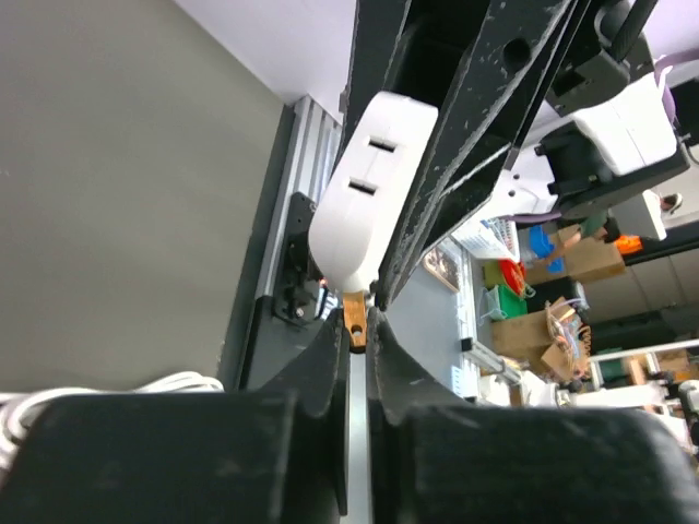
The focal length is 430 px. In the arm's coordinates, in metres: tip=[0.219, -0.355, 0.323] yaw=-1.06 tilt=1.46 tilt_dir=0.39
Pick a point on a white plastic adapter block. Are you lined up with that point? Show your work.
White plastic adapter block: at (355, 218)
Going straight down, the gripper lands at: (62, 422)
Offset right in the image ≈ -0.042 m, after correcting for the viewing angle (in raw pixels, the point is right of the landing spot)
Offset up in the image ≈ 0.001 m
Image right, in the arm's axes = (cos(yaw), sin(yaw)) = (cos(-1.06), sin(-1.06)) = (0.489, -0.872)
Image up, in the arm's axes = (-sin(yaw), cos(yaw)) = (0.872, 0.489)
Move = offset right × image right + offset up × image up = -0.042 × (0.489, -0.872) + 0.001 × (0.872, 0.489) = (-0.020, 0.037) m
Goal = tip + move = (0.219, -0.355) + (-0.020, 0.037) = (0.199, -0.318) m
Length of the move = √((-0.020)² + 0.037²) = 0.042 m
Lined up (within 0.02 m)? 0.042 ≥ 0.02, so no
